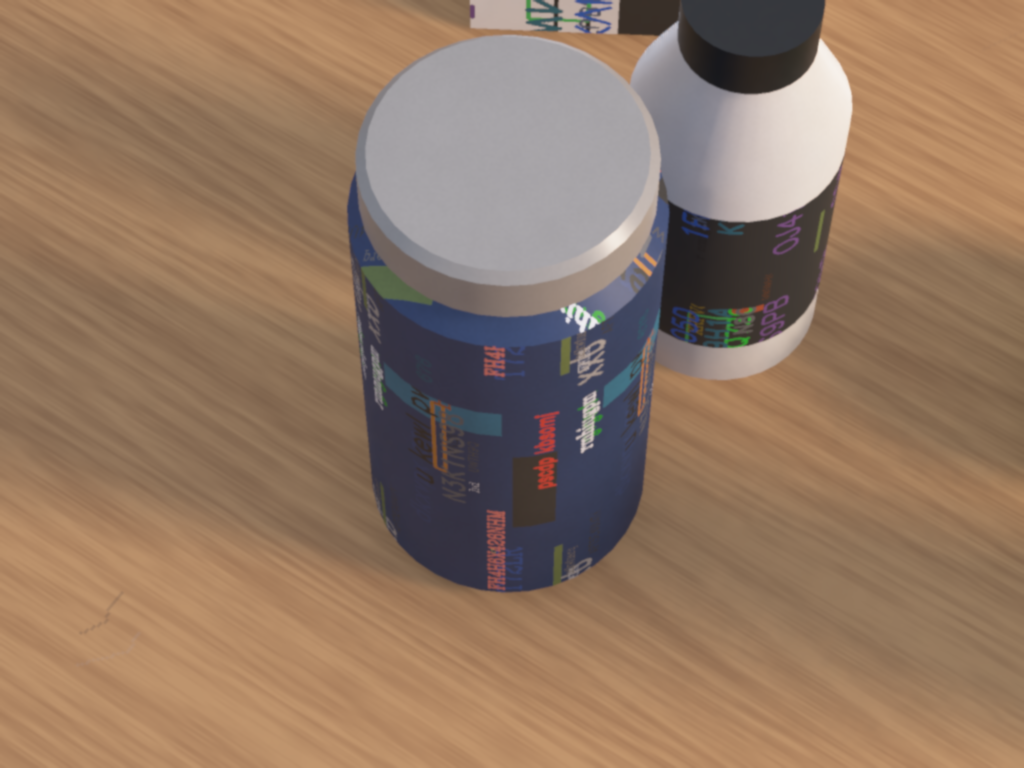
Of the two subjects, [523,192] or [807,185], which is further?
[807,185]

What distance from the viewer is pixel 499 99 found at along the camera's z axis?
1.664 feet

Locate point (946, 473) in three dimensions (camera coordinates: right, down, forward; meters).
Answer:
(0.102, 0.021, 0.619)

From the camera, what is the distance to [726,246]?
580mm

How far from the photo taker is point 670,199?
1.884 ft

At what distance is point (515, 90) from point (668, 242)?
0.297ft

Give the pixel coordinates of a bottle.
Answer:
(743, 178)

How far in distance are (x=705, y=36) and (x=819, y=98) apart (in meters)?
0.034

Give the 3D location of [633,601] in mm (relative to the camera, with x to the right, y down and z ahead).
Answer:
(28, 50, 602)

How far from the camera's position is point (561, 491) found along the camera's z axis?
55.8 centimetres

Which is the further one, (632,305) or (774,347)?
(774,347)

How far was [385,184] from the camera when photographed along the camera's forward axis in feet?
1.631

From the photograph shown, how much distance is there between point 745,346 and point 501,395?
116 mm

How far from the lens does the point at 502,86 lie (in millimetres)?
509

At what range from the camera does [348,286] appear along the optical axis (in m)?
0.645

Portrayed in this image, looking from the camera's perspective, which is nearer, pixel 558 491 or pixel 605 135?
pixel 605 135

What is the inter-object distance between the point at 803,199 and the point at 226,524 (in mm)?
154

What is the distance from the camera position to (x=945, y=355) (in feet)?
2.083
